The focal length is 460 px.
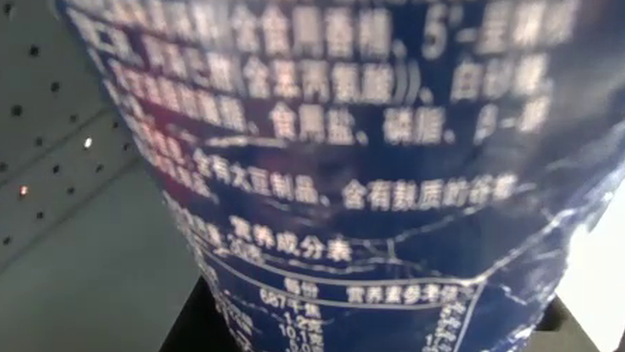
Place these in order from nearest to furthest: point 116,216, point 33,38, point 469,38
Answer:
1. point 469,38
2. point 33,38
3. point 116,216

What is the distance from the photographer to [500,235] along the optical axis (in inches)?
1.76

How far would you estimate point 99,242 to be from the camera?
0.314 meters

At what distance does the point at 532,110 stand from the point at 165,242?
12.12 inches

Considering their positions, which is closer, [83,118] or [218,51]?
[218,51]

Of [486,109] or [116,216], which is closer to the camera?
[486,109]

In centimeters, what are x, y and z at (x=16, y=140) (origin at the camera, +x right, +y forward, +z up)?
(-16.6, 26.8, 2.0)

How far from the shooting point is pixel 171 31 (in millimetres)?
37

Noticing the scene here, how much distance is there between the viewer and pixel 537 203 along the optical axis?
43 millimetres

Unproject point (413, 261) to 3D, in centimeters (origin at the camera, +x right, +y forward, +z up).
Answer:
(1.0, 4.6, -0.9)

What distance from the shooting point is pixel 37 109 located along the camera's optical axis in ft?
0.889

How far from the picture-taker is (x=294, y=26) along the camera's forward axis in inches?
1.32

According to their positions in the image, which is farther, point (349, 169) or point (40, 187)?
point (40, 187)

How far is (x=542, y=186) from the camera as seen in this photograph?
4.2 centimetres

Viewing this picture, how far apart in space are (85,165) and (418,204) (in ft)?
1.049

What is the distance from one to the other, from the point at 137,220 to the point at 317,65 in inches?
12.55

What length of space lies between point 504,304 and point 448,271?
1.2 cm

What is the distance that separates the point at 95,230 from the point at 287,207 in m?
0.314

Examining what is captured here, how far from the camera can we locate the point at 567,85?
36 millimetres

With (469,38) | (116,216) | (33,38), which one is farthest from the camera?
(116,216)

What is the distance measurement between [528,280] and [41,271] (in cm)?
32.1

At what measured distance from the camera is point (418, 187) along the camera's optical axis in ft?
0.132

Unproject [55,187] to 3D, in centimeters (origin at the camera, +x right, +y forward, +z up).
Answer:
(-16.5, 30.5, -0.8)
